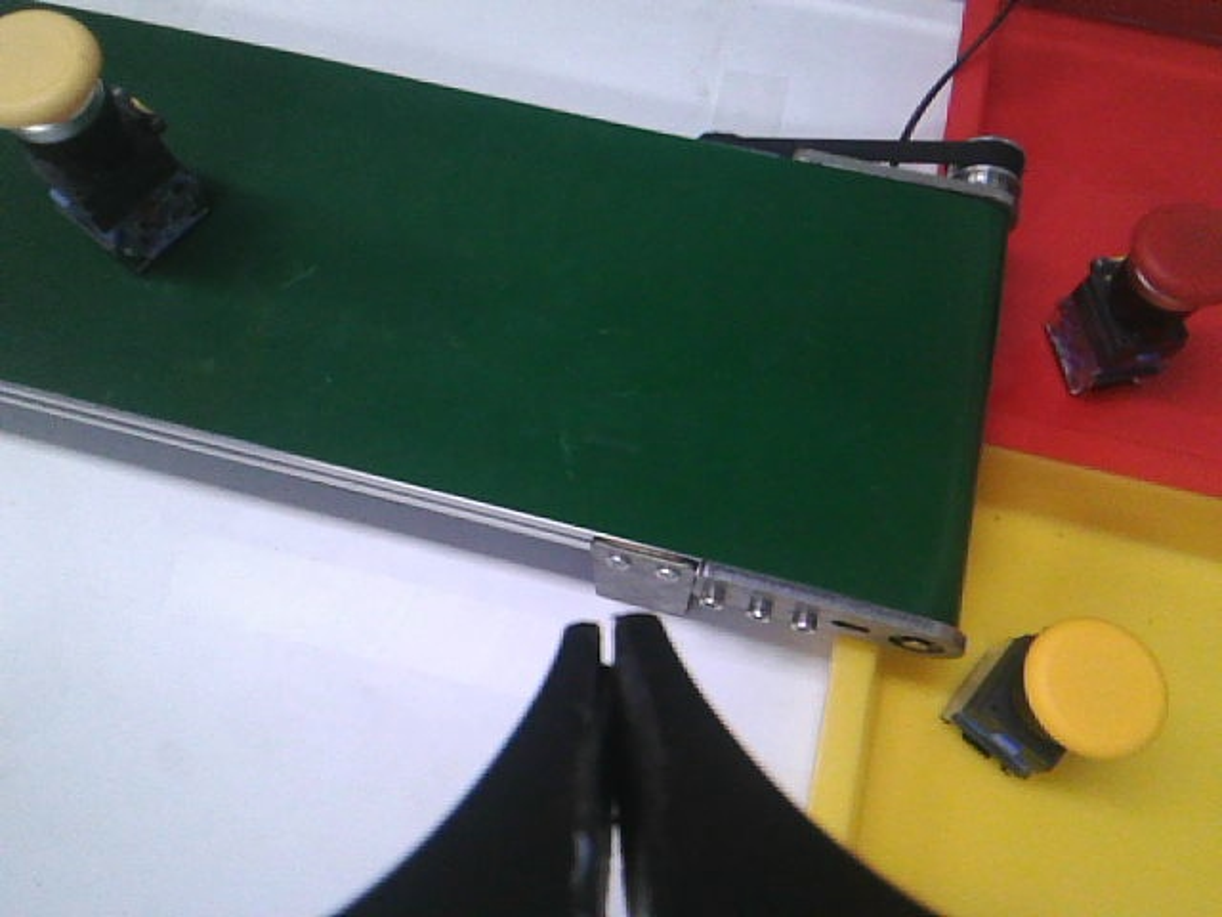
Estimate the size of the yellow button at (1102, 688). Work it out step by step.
Actual span ≈ 3.8 cm
Endpoints: (1026, 688), (1165, 688)
Apparent span = 1165 - 1026 = 139 px
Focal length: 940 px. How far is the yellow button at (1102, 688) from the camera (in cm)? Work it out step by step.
Depth = focal length × actual span / apparent span = 940 × 3.8 / 139 = 25.7 cm
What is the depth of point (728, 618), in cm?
34.8
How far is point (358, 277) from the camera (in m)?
0.32
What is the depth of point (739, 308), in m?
0.32
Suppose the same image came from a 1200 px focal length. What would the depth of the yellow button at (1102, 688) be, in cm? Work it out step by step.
Depth = focal length × actual span / apparent span = 1200 × 3.8 / 139 = 32.8 cm
